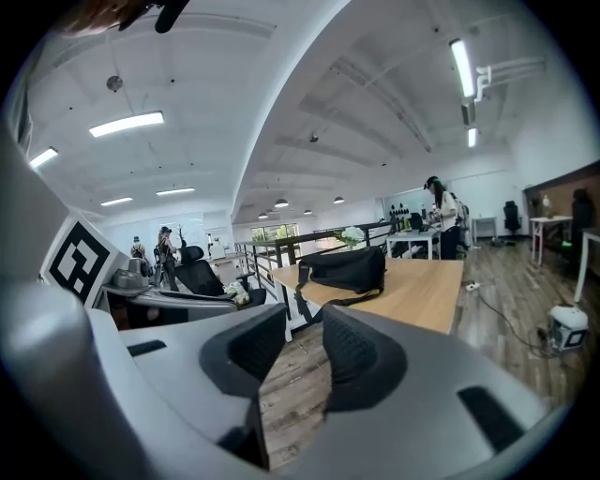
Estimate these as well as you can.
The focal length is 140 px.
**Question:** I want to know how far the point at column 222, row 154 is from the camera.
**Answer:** 330.9 centimetres

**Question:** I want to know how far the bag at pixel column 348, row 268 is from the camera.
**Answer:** 64.3 centimetres

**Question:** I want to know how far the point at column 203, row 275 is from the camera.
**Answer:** 134.2 centimetres

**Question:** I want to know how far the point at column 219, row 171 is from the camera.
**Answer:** 391.6 centimetres

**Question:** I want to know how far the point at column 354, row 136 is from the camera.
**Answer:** 340.2 centimetres

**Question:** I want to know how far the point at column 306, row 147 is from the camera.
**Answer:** 382.3 centimetres

